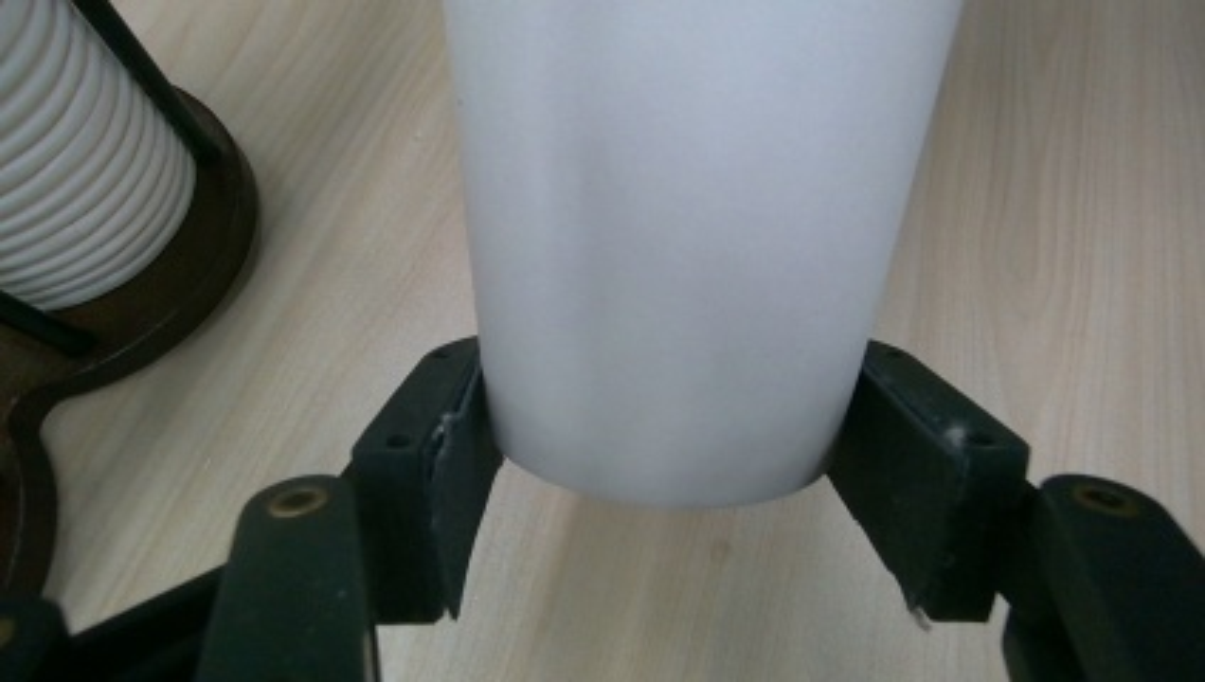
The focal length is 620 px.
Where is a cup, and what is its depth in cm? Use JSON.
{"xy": [683, 240], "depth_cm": 6.1}
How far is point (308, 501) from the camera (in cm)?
6.4
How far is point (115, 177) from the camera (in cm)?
15.2
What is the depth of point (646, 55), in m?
0.05
